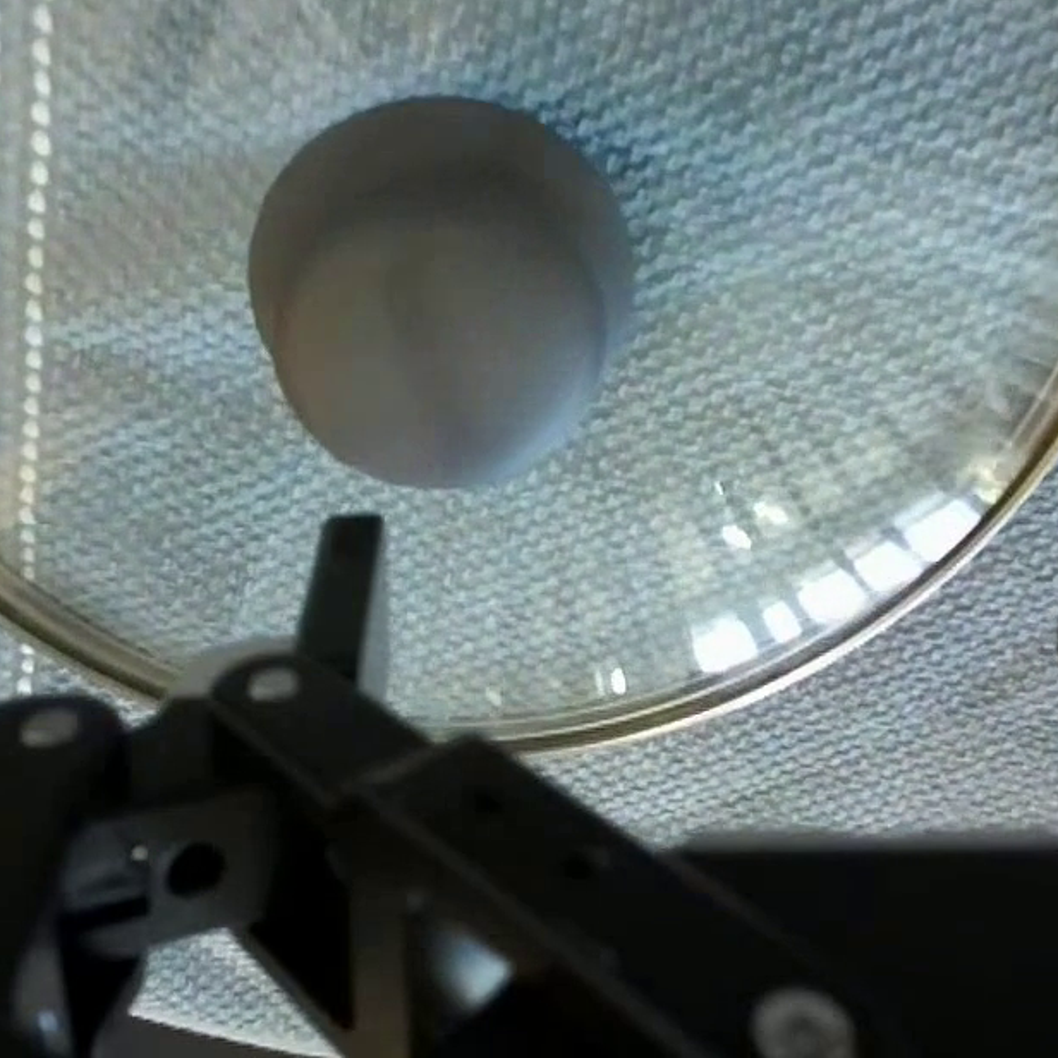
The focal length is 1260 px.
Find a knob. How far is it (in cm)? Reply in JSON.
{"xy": [443, 301], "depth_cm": 18.6}
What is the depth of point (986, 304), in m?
0.25
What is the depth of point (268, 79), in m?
0.22
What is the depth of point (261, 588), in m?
0.28
